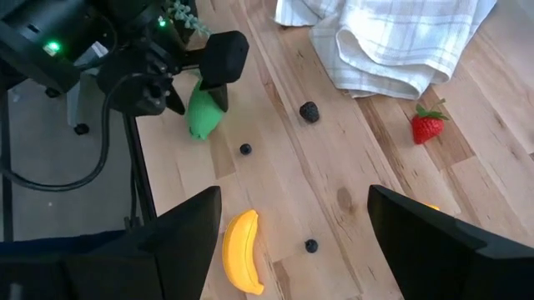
1. Which way should a wrist camera swing, left or right, to re-center its view from the red strawberry at (427, 121) to the banana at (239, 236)?
Left
2. Going sideways from the right border of the picture to the berry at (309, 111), would the path cross the red strawberry at (427, 121)'s horizontal position?
Yes
3. Cropping away the lower part of the picture bit by bit, which of the banana or the berry is the last to remain?
The berry
4. If the white checked cloth at (390, 42) were shoved to the left across the picture, would it head toward the edge or the middle?
The middle
